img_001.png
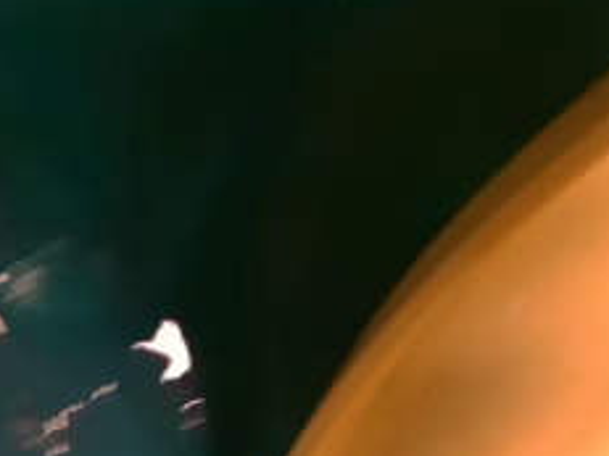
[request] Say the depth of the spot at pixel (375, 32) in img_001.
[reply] 7.5 centimeters
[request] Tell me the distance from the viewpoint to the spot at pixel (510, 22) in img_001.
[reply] 7.5 centimeters
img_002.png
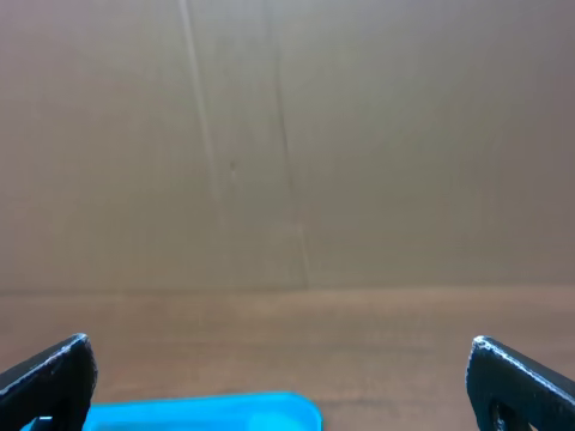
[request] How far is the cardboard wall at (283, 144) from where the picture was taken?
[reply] 62.8 centimeters
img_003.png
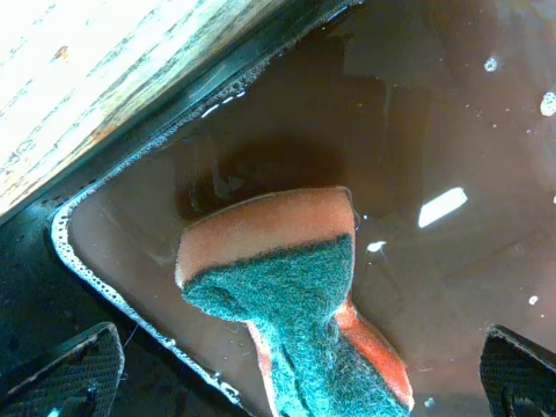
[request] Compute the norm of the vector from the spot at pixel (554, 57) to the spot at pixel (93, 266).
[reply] 15.3 centimeters
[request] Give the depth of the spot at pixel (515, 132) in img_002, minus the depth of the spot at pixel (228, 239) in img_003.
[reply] 43.0 centimeters
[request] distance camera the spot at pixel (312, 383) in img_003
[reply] 12.0 centimeters
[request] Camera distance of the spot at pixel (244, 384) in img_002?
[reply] 44.3 centimeters
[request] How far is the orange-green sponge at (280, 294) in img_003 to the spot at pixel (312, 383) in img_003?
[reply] 3.7 centimeters
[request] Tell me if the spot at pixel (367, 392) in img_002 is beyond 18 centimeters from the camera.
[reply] yes
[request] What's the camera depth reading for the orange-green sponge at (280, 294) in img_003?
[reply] 10.4 centimeters
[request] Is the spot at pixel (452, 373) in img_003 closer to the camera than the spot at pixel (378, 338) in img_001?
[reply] no
